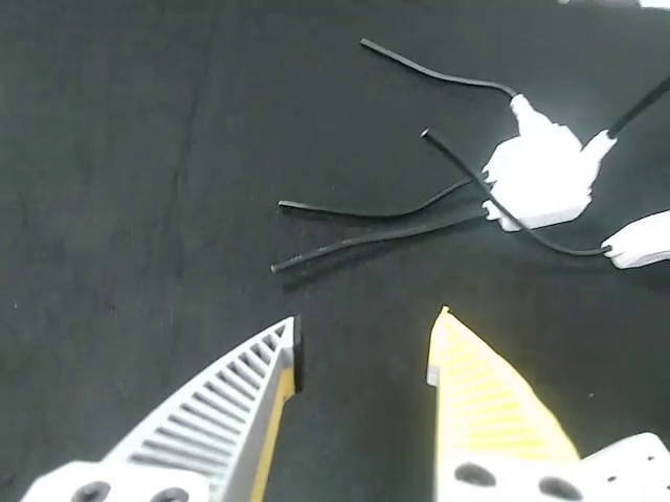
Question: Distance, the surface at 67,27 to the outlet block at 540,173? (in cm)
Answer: Around 34.0cm

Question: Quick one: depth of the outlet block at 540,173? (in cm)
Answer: Around 27.3cm

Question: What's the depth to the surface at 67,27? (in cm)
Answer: Around 34.7cm

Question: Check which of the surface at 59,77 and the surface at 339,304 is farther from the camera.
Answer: The surface at 59,77

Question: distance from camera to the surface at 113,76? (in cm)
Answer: Around 32.4cm

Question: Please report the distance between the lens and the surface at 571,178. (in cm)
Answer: Around 26.9cm

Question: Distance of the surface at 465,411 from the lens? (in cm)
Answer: Around 9.2cm

